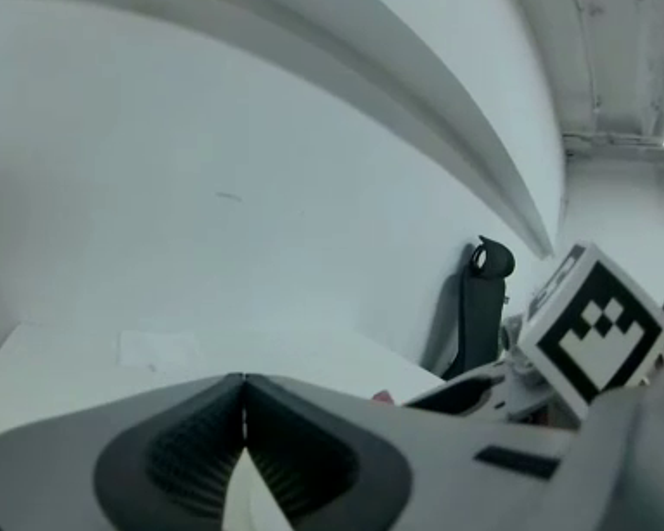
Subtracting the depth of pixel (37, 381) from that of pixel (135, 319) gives seven inches.
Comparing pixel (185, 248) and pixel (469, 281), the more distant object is pixel (469, 281).
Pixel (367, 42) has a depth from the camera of twenty inches.
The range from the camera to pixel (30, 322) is nine inches.
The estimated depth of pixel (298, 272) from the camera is twenty-two inches.
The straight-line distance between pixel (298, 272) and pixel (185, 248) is ten inches.
